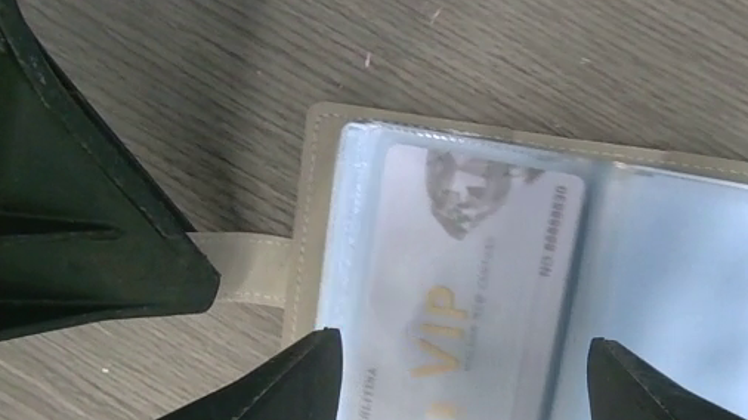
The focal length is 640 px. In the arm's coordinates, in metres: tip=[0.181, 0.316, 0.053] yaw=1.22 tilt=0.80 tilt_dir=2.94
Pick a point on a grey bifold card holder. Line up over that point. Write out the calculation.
Grey bifold card holder: pixel (495, 246)
Where the gripper would land: (475, 329)
Error right in the picture ≈ 0.006 m
Error up in the picture ≈ 0.022 m
Picture right, in the arm's axes = (cos(yaw), sin(yaw)) = (cos(1.22), sin(1.22)) = (0.344, 0.939)
Picture up, in the arm's axes = (-sin(yaw), cos(yaw)) = (-0.939, 0.344)
Move = error right × picture right + error up × picture up = 0.006 × (0.344, 0.939) + 0.022 × (-0.939, 0.344) = (-0.019, 0.013) m
Goal = tip + move = (0.181, 0.316) + (-0.019, 0.013) = (0.162, 0.329) m
Length of the move = √((-0.019)² + 0.013²) = 0.023 m
Lined up before the move (within 0.02 m)? 0.023 ≥ 0.02, so no
